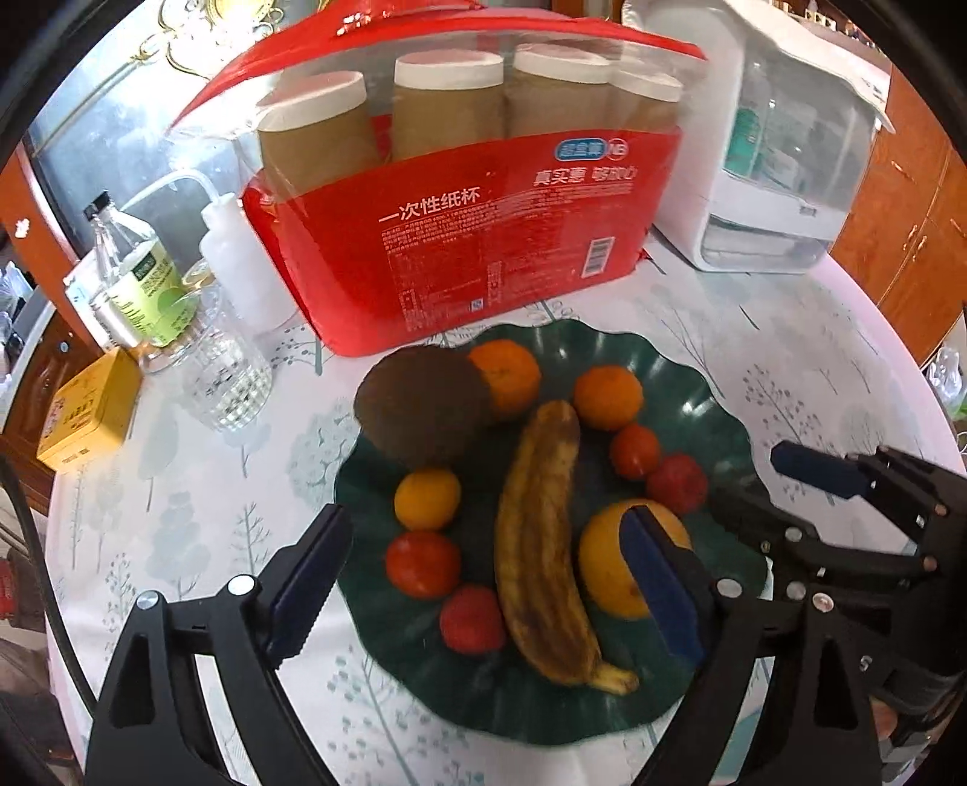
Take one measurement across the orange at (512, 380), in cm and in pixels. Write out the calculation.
Real size ≈ 4.3 cm
Edge pixels: (493, 341), (526, 409)
Size in pixels = √((526 − 493)² + (409 − 341)²) = 76 px
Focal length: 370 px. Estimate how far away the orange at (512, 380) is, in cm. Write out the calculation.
Distance = focal length × real size / size in pixels = 370 × 4.3 / 76 = 20.9 cm
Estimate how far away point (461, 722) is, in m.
0.121
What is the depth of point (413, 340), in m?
0.266
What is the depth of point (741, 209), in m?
0.221
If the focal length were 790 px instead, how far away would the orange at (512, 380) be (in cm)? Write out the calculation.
Distance = focal length × real size / size in pixels = 790 × 4.3 / 76 = 44.7 cm
